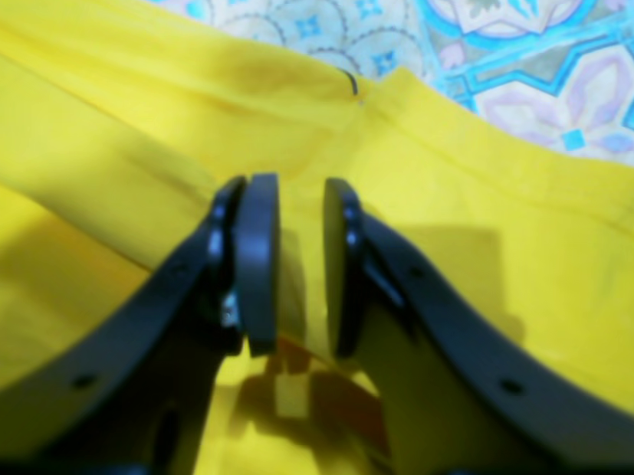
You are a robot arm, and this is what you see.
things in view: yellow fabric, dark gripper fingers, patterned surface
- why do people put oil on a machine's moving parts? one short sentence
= oil cuts down friction so the parts move smoothly and wear out more slowly.
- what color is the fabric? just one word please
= yellow
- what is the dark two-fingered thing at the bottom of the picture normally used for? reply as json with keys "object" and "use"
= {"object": "gripper", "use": "grasping and moving things"}
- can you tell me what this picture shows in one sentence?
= a dark two-fingered gripper is over a spread of yellow fabric, with a blue, white and purple patterned surface showing behind it.
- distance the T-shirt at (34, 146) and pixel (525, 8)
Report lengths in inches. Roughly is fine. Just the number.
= 8
